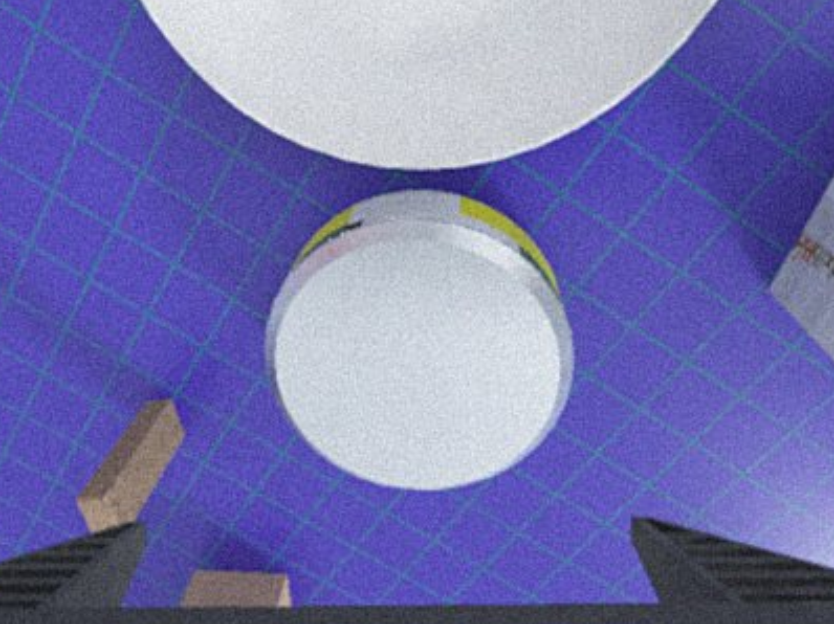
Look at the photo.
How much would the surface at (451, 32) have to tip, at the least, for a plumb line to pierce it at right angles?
0°
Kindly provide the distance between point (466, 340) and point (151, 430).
11.1 cm
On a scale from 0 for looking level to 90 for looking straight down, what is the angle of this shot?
64°
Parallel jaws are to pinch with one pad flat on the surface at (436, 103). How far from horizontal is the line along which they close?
61°
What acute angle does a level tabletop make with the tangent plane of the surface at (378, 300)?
0°
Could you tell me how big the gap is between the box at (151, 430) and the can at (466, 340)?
5.0 cm
